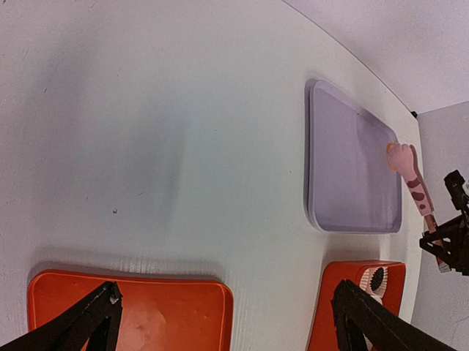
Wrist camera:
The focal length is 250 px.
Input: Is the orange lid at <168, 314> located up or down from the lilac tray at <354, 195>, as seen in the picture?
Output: down
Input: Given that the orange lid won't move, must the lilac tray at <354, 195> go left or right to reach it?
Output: left
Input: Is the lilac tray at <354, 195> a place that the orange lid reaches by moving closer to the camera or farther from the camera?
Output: farther
